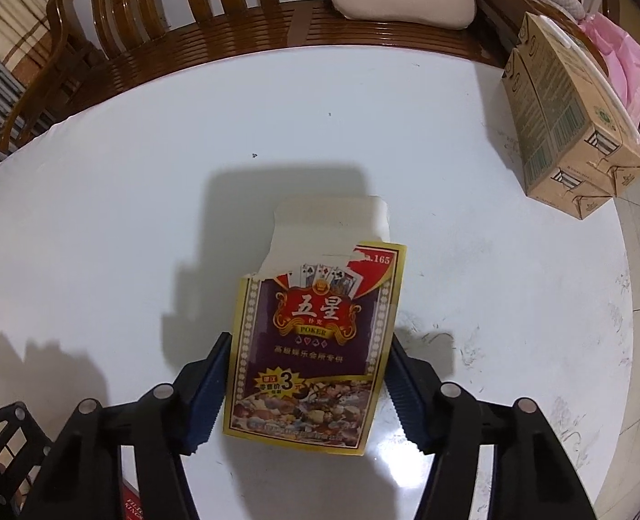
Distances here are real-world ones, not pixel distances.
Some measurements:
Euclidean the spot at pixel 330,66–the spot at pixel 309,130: 7 cm
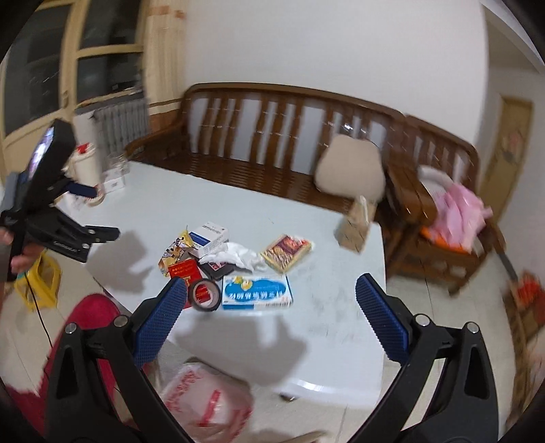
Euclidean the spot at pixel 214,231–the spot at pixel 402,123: 126 cm
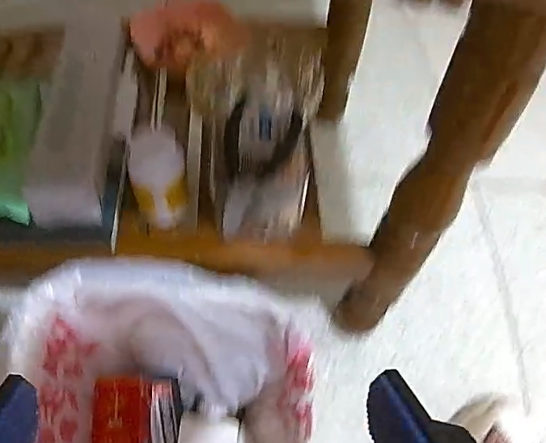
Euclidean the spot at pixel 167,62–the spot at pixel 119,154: 15 cm
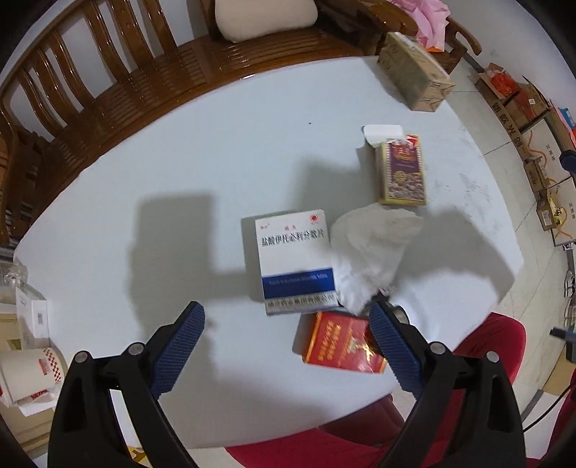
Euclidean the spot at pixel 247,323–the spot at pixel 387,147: 24 cm
